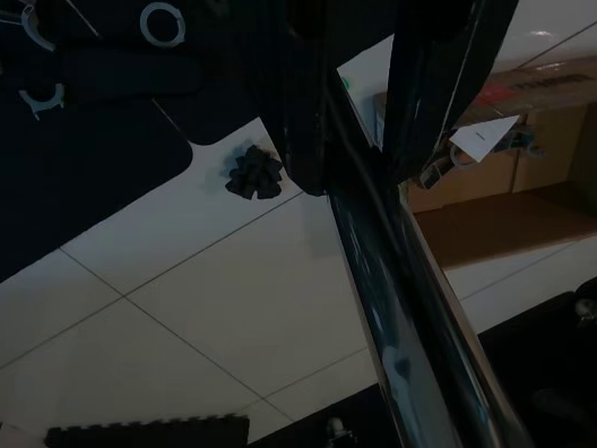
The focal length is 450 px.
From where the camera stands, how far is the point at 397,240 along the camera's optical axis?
0.09m

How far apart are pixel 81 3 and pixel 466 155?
602 millimetres

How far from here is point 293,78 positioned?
69 millimetres

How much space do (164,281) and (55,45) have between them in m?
0.43

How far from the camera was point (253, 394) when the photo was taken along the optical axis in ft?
3.66

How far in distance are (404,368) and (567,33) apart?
81.2cm

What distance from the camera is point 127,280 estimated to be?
2.752ft

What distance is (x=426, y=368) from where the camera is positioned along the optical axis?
7.8 centimetres

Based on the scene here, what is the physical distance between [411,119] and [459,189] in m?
0.81

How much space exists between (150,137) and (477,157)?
20.64 inches

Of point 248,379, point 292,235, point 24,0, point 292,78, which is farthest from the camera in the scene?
point 248,379

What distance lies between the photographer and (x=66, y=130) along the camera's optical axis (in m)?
0.65

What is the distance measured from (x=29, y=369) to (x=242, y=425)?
0.53m

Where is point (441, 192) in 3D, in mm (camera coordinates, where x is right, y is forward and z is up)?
(265, 829, 58)

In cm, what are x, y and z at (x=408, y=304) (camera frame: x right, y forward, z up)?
(2.1, 8.4, -1.5)

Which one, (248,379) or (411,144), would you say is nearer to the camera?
(411,144)

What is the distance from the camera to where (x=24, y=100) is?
61.1cm

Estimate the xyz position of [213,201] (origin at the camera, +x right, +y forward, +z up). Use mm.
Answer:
(-145, 768, 38)

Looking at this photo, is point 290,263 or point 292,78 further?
point 290,263

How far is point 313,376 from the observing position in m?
1.11

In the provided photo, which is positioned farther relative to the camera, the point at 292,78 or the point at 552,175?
the point at 552,175

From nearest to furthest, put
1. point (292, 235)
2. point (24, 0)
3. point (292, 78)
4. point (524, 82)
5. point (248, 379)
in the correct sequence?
point (292, 78)
point (24, 0)
point (524, 82)
point (292, 235)
point (248, 379)

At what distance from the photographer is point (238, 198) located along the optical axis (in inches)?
30.50
